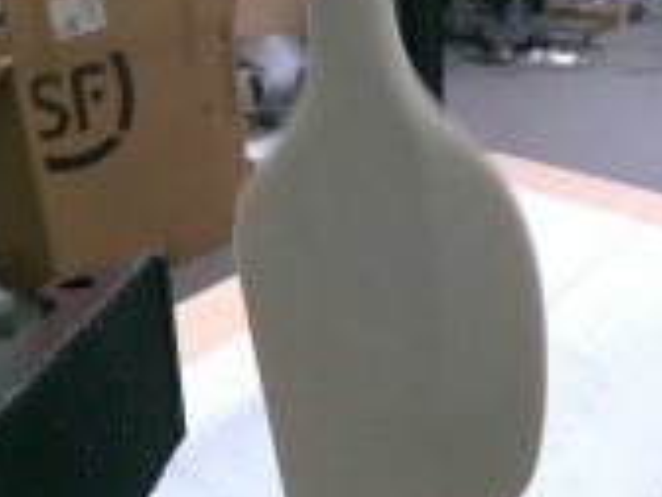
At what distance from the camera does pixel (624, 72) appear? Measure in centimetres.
338.6 centimetres
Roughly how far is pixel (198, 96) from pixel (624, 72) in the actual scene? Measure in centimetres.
213.9 centimetres
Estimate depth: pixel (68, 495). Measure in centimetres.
7.6 centimetres
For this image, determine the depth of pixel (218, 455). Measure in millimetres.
433 millimetres
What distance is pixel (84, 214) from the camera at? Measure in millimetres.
1763 millimetres
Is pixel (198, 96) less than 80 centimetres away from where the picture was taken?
no
